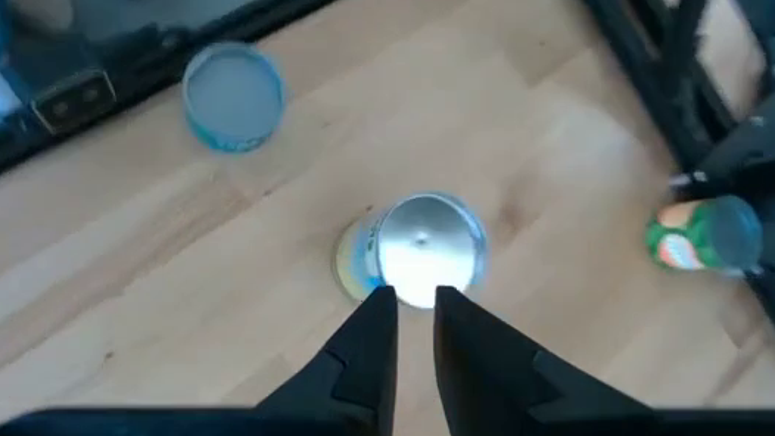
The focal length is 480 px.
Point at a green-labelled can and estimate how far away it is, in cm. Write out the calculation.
Position in the image: (705, 231)
Endpoints: (704, 201), (704, 268)
Span in the image = 268 − 201 = 67 px
Physical span ≈ 5.8 cm
Depth = focal length × physical span ÷ span in the image = 480 × 5.8 ÷ 67 = 41.6 cm
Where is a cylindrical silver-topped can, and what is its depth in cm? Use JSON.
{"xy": [413, 249], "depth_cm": 26.4}
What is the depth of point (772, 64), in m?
0.511
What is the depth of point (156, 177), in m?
0.314
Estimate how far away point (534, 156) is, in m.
0.414
